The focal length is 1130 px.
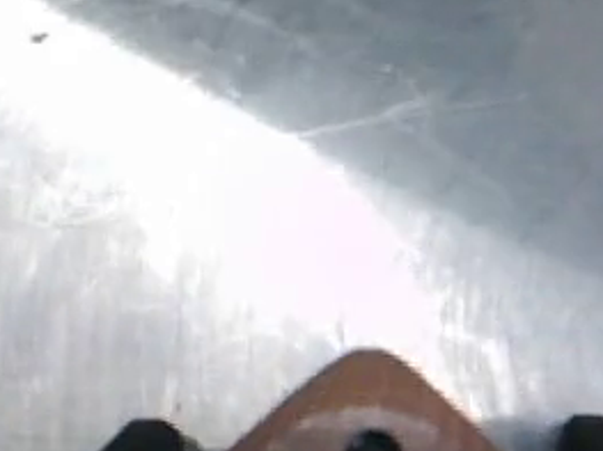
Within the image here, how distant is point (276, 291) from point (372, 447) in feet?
0.072

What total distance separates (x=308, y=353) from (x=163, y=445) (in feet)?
0.064

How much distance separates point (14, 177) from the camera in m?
0.124

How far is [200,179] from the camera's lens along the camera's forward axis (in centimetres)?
12.3

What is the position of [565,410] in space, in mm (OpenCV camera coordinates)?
(28, 19, 118)

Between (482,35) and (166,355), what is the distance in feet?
0.162

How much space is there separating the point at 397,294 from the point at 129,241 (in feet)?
0.097

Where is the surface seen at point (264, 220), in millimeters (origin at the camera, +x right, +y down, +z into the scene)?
(-4, 0, 122)

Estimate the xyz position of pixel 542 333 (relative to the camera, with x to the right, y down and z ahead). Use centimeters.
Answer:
(2.6, 1.1, 11.9)

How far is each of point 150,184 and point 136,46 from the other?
0.016m

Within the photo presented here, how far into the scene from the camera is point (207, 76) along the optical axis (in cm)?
12.6

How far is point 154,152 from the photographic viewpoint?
12.4 centimetres

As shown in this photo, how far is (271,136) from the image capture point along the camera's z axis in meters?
0.124

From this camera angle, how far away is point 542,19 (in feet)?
0.412

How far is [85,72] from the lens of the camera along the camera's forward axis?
0.126 meters

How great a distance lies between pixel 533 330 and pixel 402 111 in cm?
2.8

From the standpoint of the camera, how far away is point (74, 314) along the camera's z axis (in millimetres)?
121

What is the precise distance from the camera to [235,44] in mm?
126
